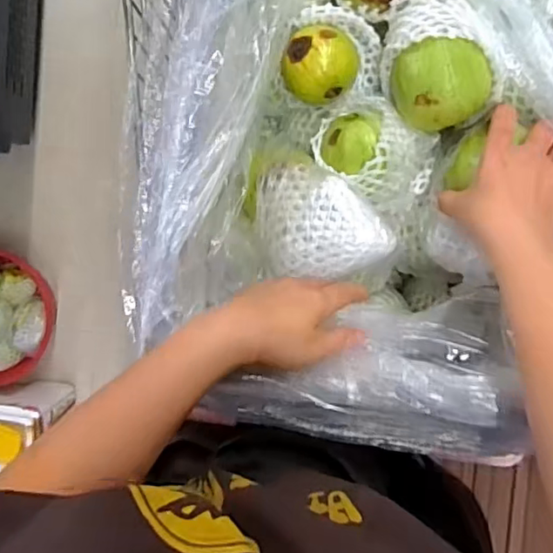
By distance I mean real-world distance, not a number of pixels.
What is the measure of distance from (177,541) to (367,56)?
438 mm

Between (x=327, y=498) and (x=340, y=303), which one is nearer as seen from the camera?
(x=327, y=498)

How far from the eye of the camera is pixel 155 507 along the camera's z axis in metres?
0.27

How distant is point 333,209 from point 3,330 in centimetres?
99.4

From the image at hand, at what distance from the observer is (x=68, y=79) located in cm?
123.7

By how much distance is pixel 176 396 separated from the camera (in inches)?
14.18

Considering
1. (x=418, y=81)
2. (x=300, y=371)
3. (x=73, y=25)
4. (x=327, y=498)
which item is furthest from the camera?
(x=73, y=25)

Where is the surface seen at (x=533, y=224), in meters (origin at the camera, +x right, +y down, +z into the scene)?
(0.184, -0.040, 0.416)

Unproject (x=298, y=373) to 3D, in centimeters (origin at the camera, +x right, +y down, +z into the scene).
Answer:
(1.4, 6.9, 42.0)

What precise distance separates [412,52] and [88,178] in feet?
3.35

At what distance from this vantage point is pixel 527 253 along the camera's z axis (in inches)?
16.02

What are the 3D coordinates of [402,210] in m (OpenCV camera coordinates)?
(0.115, -0.063, 0.519)

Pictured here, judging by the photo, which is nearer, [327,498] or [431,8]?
[327,498]

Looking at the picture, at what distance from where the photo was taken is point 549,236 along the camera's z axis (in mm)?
417

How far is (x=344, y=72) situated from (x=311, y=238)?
158mm

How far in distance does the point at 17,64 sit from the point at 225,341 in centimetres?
99.7

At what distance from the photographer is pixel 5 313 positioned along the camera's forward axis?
3.956 feet

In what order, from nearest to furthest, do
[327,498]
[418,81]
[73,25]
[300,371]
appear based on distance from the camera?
[327,498] < [300,371] < [418,81] < [73,25]

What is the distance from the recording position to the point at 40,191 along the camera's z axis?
4.136 ft

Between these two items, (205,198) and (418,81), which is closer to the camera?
(205,198)

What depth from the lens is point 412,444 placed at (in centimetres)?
45.1

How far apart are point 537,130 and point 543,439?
0.24 m

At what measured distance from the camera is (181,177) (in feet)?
1.38
